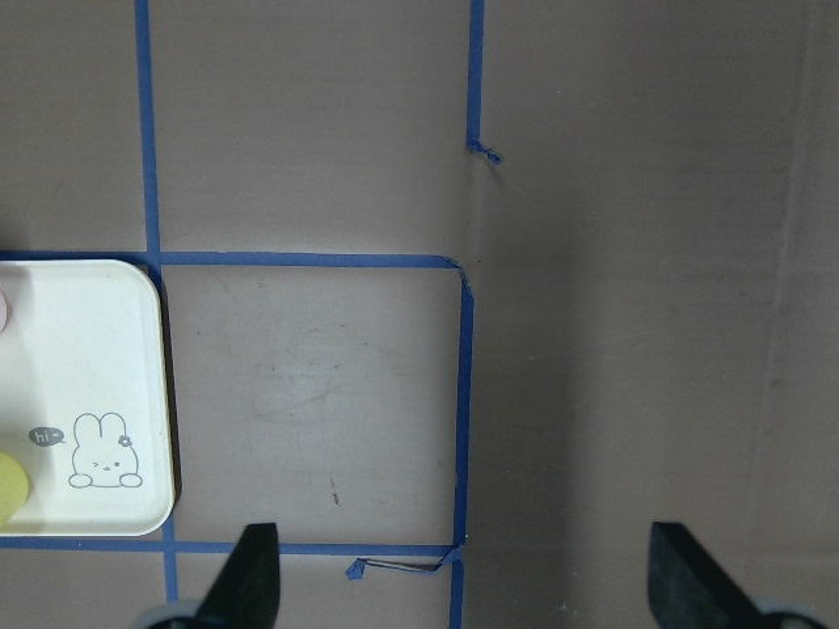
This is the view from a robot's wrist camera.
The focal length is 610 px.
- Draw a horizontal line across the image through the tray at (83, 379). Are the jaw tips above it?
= no
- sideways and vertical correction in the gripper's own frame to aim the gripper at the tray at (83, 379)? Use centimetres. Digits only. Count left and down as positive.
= (+28.2, +2.7)
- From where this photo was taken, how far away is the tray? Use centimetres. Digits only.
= 47.7
